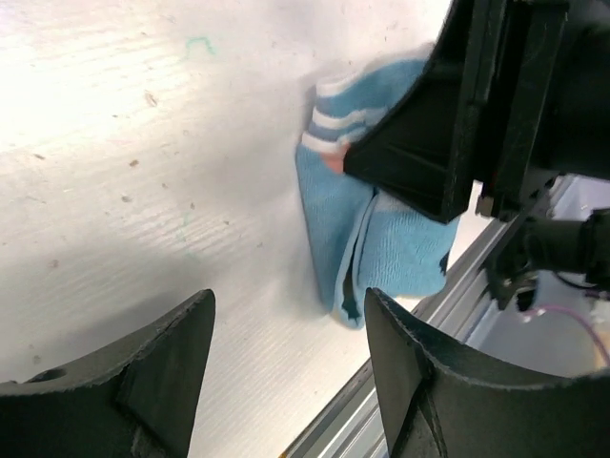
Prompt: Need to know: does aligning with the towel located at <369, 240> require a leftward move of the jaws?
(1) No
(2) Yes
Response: (1)

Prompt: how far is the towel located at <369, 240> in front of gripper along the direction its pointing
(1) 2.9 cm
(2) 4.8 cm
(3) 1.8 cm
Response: (2)

